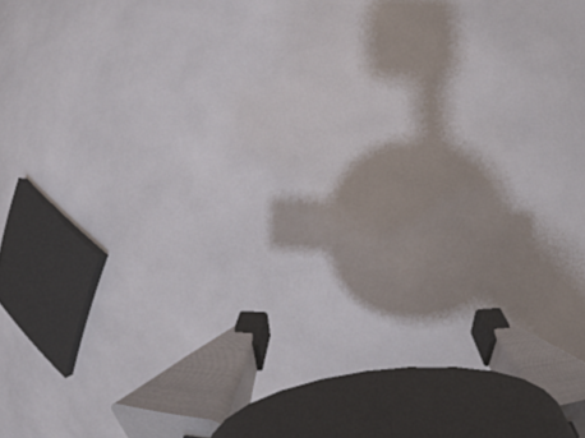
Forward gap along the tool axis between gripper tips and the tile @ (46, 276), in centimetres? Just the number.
7.9
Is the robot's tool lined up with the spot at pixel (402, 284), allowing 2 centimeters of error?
No
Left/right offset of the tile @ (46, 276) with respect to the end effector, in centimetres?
21.1 left
